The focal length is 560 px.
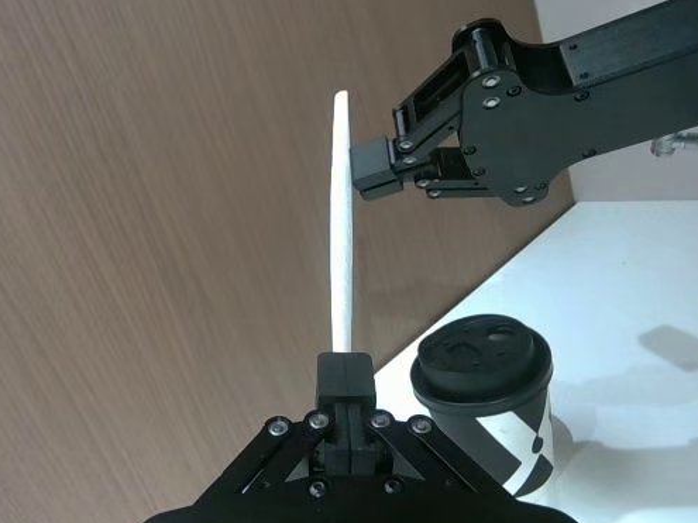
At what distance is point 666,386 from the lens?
17.34 inches

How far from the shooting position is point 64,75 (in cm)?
35.5

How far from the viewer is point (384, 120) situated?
1.828ft

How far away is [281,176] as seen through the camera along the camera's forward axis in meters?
0.478

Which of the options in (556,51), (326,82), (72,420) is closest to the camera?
(556,51)

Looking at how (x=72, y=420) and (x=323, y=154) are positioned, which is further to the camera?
(x=323, y=154)

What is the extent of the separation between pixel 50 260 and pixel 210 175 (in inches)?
5.30

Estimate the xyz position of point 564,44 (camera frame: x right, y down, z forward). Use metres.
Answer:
(0.077, -0.078, 0.199)

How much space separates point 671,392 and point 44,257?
1.528 feet

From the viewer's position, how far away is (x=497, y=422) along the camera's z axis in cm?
32.8

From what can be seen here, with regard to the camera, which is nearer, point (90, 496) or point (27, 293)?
point (27, 293)

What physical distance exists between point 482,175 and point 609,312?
389mm

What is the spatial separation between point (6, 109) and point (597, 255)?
60.9cm

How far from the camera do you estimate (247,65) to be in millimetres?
447

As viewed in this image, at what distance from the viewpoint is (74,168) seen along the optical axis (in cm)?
36.3

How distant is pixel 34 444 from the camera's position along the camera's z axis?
0.360m

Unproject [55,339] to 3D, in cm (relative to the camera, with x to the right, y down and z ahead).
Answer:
(-19.7, 5.2, 36.4)

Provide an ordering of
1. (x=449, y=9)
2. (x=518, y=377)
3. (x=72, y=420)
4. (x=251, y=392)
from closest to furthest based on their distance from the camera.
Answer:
(x=518, y=377) → (x=72, y=420) → (x=251, y=392) → (x=449, y=9)

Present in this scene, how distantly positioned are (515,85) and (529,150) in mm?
38

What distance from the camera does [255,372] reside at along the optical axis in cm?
47.4

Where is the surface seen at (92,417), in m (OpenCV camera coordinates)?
(-0.181, 0.110, 0.384)

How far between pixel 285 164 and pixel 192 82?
105 millimetres

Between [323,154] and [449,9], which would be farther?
[449,9]
